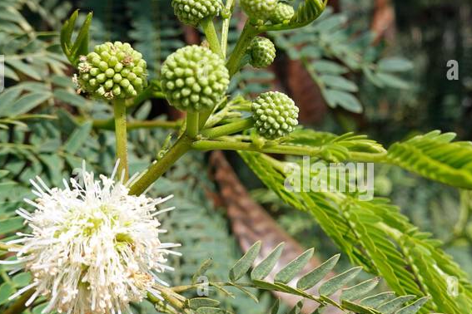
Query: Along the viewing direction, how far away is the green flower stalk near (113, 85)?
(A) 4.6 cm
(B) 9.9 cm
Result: B
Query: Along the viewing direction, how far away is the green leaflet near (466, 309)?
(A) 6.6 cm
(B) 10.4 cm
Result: B
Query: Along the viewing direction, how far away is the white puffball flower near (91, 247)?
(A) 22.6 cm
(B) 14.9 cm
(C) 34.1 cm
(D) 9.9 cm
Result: D
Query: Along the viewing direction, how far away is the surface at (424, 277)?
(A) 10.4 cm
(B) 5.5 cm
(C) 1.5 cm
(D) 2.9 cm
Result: A
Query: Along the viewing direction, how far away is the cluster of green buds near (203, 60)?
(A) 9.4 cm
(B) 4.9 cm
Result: A
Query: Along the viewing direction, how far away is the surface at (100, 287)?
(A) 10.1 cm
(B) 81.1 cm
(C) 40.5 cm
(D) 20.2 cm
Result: A
